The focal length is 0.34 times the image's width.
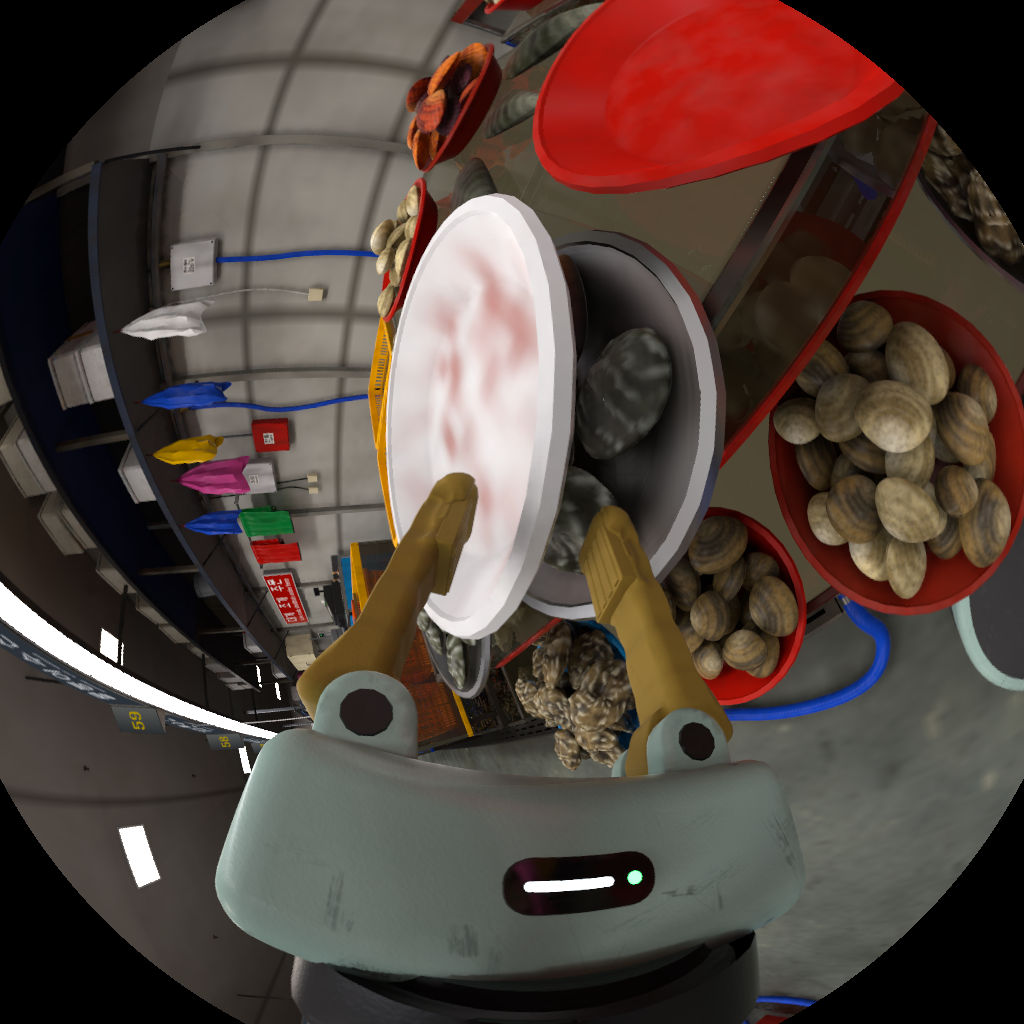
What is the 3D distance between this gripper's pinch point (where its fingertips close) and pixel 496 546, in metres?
0.09

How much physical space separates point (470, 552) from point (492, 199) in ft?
0.77

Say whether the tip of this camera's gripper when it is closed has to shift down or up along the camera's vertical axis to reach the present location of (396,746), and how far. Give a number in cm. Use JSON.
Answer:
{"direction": "down", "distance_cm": 3.3}

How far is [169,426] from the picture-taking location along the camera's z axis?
4.520 ft

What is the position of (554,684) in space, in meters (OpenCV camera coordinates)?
(0.092, 0.375, 0.689)

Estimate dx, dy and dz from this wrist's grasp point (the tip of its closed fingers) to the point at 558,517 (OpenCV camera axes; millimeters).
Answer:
(24, -1, 97)

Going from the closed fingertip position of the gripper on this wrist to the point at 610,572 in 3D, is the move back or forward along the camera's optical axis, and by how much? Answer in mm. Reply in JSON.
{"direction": "back", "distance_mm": 28}

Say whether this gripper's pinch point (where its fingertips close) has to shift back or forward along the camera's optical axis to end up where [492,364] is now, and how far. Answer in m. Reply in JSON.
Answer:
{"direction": "forward", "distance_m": 0.079}

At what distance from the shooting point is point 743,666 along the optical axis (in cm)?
38.4

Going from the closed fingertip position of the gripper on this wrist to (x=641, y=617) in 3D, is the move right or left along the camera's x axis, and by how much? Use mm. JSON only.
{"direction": "right", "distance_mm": 30}

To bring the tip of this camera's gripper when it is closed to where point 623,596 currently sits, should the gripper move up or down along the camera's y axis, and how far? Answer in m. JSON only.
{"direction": "down", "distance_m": 0.022}

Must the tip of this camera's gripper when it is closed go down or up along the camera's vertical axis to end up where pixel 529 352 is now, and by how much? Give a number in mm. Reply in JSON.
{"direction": "up", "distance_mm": 92}

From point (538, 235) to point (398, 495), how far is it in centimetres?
28.4

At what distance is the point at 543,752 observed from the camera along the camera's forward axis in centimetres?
165.2

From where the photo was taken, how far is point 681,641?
0.08m

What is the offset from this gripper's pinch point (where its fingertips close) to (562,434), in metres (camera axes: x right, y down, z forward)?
(0.008, -0.029, -0.028)

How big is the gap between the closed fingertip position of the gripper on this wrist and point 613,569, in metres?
0.04

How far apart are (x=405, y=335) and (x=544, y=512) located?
0.28m

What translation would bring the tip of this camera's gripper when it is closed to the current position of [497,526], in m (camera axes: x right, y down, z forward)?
(-0.017, 0.005, 0.088)

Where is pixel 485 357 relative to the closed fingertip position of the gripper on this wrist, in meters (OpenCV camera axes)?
(-0.026, -0.111, 0.087)
